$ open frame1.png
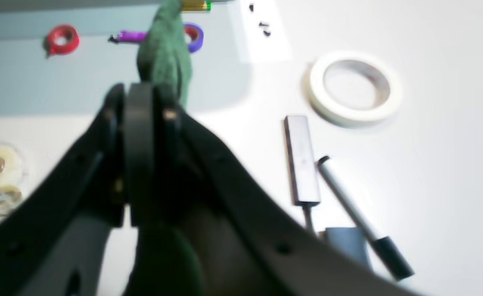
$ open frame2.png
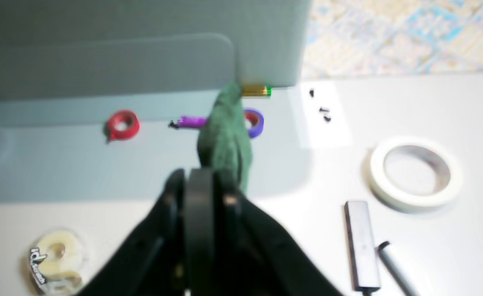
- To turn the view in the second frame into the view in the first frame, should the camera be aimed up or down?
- Down.
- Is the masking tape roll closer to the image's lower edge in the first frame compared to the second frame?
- No.
